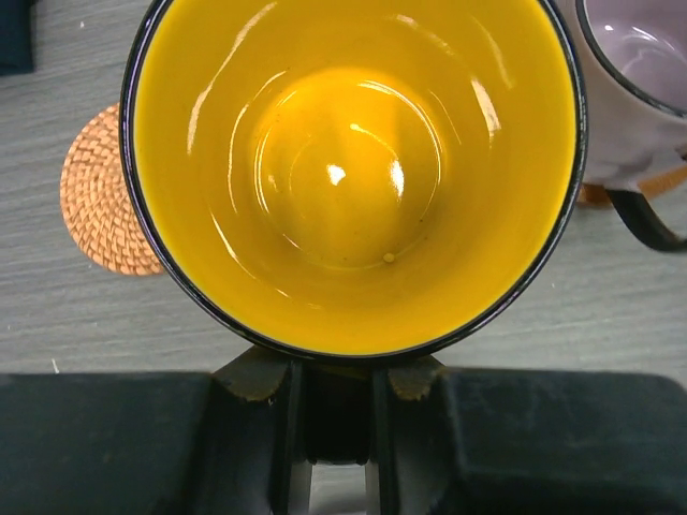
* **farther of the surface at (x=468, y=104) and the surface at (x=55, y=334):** the surface at (x=55, y=334)
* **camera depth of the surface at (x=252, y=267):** 0.105m
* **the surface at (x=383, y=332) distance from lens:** 0.088m
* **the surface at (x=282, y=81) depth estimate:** 0.119m
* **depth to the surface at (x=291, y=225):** 0.131m
